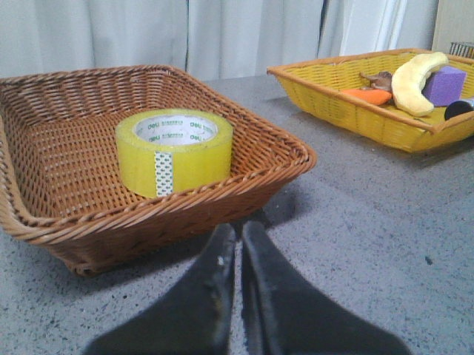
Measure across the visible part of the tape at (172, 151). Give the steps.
True size ≈ 10.4 cm
Edges: (118, 158), (231, 144)
Size in the image = sqrt((231 - 118)^2 + (158 - 144)^2) = 114 px
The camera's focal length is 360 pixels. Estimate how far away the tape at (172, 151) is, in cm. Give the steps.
Distance = focal length * true size / size in the image = 360 * 10.4 / 114 = 32.8 cm
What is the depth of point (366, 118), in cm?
46.4
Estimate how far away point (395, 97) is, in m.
0.619
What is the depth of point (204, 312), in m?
0.062
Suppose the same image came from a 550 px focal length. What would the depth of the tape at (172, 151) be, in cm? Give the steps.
Distance = focal length * true size / size in the image = 550 * 10.4 / 114 = 50.2 cm
